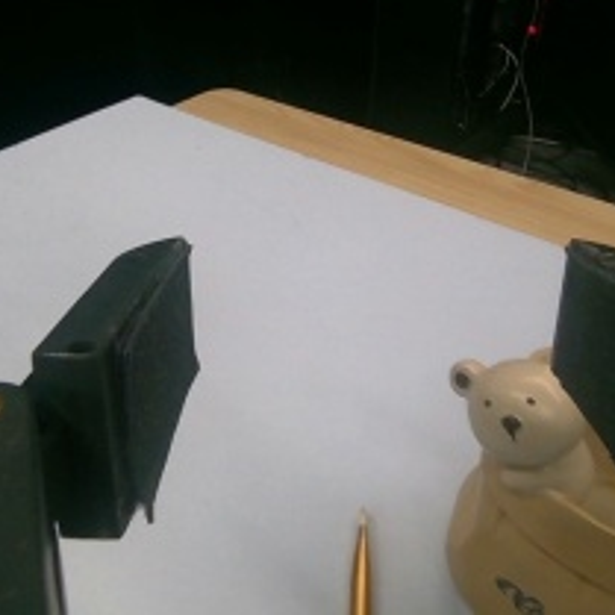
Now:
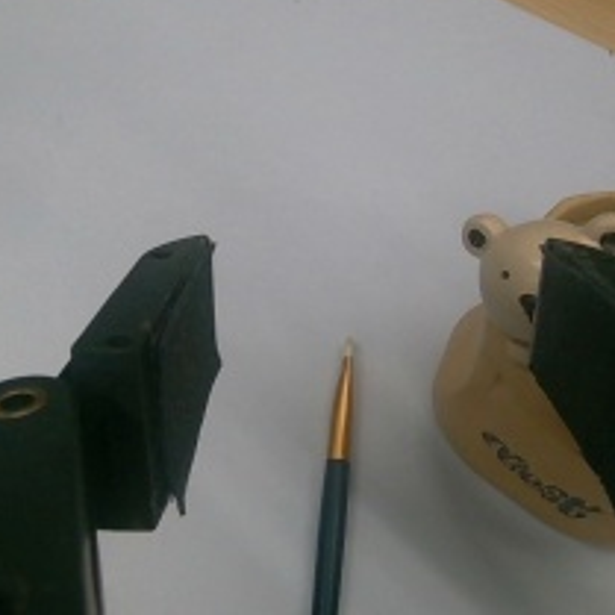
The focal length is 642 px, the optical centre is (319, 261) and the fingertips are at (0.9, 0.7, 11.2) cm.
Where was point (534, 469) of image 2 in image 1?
[548, 609]
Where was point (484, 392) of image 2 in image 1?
[490, 535]
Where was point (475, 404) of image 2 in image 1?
[484, 550]
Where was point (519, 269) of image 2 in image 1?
[499, 396]
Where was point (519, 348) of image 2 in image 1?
[515, 473]
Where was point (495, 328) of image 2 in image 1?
[491, 460]
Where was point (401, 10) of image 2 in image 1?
[387, 227]
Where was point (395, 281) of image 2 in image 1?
[400, 455]
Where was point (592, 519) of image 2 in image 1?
out of view
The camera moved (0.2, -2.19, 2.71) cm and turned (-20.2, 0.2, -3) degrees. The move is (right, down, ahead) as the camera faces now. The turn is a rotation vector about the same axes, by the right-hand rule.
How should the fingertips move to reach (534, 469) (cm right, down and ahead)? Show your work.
Match in image 1: (548, 609)
Lens distortion: small
Without the rotation = (548, 609) rotated by (20.2, -0.2, 3) degrees = (509, 364)
Disparity in y = 364 - 469 = -105 px
Pixels from centre = 364 - 261 = 103 px
Depth = (focal length * move down - pixels from centre * move ahead) / disparity = (642 * (-2.19) - 103 * 2.71) / (-105) = (-1405.98 - 279.13) / (-105) = -1685.11 / (-105) = 16.0 cm
Right of the camera = (x - centre x) * depth / focal length = (534 - 319) * 16.0 / 642 = 5.4 cm
Down from the camera = (y - centre y) * depth / focal length = (469 - 261) * 16.0 / 642 = 5.2 cm
From the fingertips = (right, down, depth) - fingertips = (5.4, 5.2, 16.0) - (0.9, 0.7, 11.2) = (4.5, 4.5, 4.8) cm
If I closed now, would that point be between the fingertips? no
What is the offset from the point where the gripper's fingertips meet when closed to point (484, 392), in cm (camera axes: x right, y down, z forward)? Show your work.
Match in image 1: (490, 535)
Lens distortion: small
Without the rotation = (490, 535) rotated by (20.2, -0.2, 3) degrees = (466, 301)
Disparity in y = 301 - 392 = -91 px
Pixels from centre = 301 - 261 = 40 px
Depth = (focal length * move down - pixels from centre * move ahead) / disparity = (642 * (-2.19) - 40 * 2.71) / (-91) = (-1405.98 - 108.4) / (-91) = -1514.38 / (-91) = 16.6 cm
Right of the camera = (x - centre x) * depth / focal length = (484 - 319) * 16.6 / 642 = 4.3 cm
Down from the camera = (y - centre y) * depth / focal length = (392 - 261) * 16.6 / 642 = 3.4 cm
From the fingertips = (right, down, depth) - fingertips = (4.3, 3.4, 16.6) - (0.9, 0.7, 11.2) = (3.4, 2.7, 5.4) cm
If I closed now, would that point be between the fingertips? no
